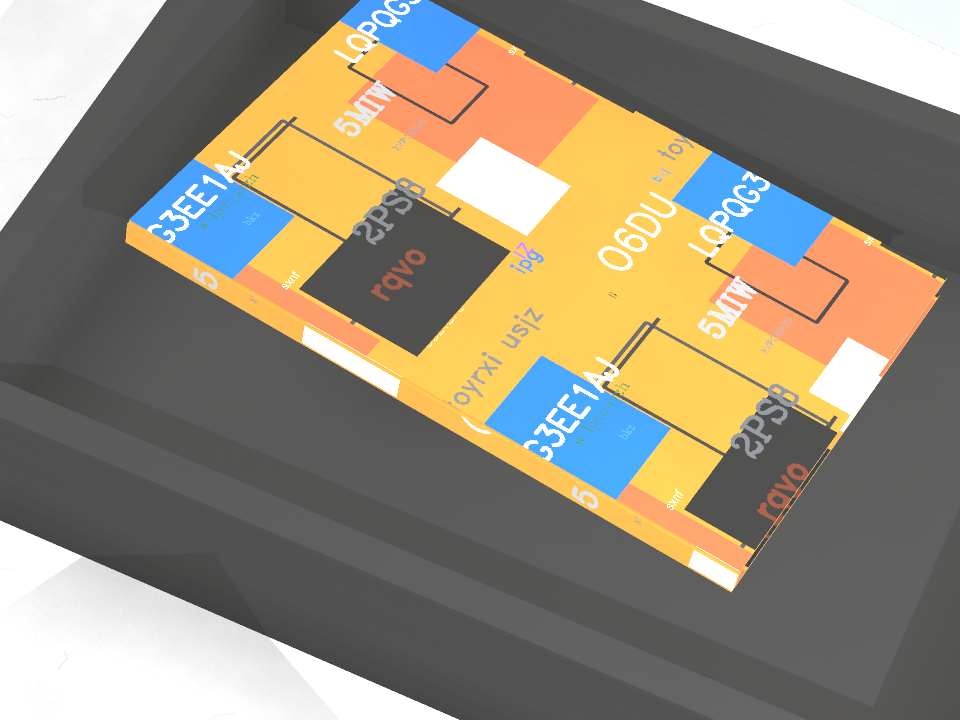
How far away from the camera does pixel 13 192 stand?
1034 mm

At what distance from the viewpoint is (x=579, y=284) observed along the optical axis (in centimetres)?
91.7

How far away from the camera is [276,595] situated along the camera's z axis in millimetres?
900

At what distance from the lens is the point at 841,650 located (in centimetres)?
92.5

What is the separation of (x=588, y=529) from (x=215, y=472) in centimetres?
14.6

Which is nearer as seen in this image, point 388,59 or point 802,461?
point 802,461

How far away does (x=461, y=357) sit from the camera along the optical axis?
0.887 meters

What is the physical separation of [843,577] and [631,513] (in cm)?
11.8

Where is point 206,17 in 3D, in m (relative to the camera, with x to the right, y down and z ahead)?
(-0.101, -0.127, 0.999)

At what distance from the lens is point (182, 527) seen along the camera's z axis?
891mm

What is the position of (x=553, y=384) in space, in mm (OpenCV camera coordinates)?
(24, 8, 886)

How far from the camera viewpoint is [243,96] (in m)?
1.058

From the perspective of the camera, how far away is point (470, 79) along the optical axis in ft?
3.197

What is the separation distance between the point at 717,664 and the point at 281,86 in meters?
0.254

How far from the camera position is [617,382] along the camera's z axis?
89.1 centimetres

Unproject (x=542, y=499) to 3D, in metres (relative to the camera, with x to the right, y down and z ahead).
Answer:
(0.022, 0.049, 0.957)

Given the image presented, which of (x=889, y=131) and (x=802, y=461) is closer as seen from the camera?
(x=802, y=461)

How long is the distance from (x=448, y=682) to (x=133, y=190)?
0.755ft

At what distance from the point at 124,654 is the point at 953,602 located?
287 mm

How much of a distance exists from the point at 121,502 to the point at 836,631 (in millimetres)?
248
